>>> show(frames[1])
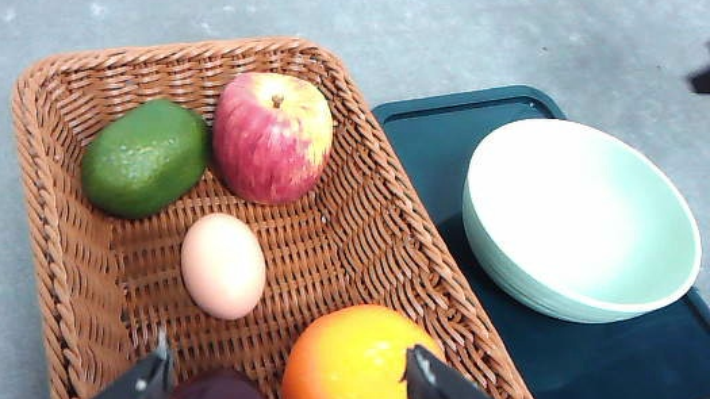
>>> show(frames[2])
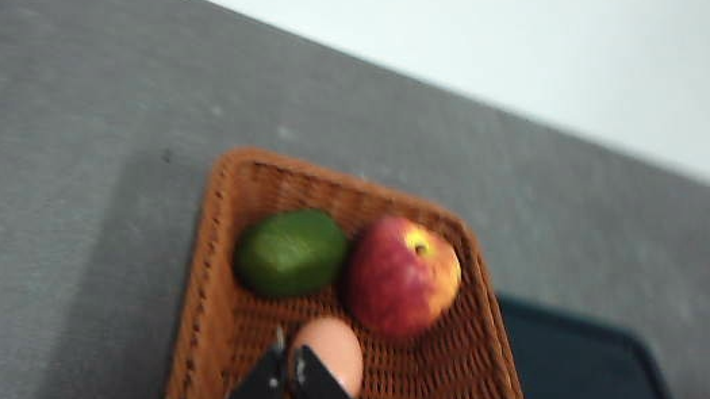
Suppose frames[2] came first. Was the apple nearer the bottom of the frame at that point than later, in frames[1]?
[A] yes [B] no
A
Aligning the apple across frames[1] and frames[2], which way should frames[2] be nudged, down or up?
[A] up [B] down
A
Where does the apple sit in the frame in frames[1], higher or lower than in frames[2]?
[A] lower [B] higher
B
